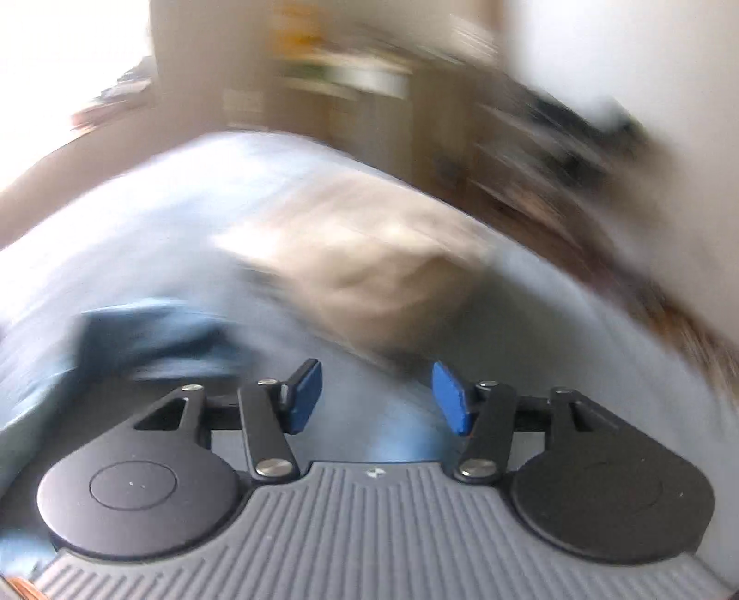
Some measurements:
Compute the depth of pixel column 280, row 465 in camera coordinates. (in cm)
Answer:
6.0 centimetres
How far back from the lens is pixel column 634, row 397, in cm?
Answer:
31.2 centimetres
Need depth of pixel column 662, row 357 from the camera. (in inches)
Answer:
13.8 inches
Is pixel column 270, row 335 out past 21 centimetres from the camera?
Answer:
Yes
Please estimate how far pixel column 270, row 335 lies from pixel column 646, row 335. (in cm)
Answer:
50.4 centimetres
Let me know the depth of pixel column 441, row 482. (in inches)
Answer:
2.2 inches
